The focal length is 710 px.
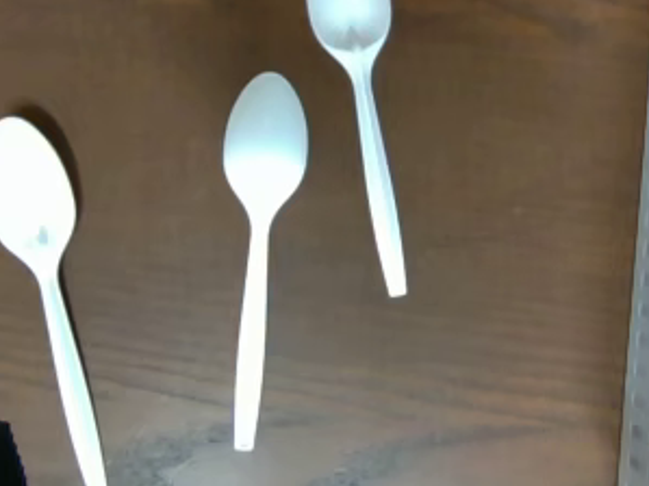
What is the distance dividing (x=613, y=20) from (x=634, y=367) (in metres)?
0.163

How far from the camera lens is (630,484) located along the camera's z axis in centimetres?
31.6

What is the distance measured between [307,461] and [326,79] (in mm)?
173

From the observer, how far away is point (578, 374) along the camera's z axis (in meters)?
0.326

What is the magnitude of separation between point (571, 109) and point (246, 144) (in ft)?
0.500

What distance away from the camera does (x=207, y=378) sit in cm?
31.9

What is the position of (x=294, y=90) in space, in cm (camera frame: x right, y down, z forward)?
(-1.4, -7.0, 32.0)

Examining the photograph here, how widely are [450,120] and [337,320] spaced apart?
4.15 inches

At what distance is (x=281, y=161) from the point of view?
0.314 meters

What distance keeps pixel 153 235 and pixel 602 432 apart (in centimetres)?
22.5

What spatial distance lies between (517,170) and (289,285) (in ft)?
0.387

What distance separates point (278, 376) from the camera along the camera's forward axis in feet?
1.052

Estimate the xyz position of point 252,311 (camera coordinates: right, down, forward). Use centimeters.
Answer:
(-3.2, 3.0, 32.0)

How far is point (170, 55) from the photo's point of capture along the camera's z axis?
31.8cm

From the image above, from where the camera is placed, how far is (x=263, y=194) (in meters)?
0.315

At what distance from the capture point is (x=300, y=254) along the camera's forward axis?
1.052ft

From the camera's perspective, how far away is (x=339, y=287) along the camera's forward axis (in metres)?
0.322

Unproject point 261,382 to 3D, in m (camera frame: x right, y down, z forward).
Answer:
(-0.028, 0.062, 0.320)
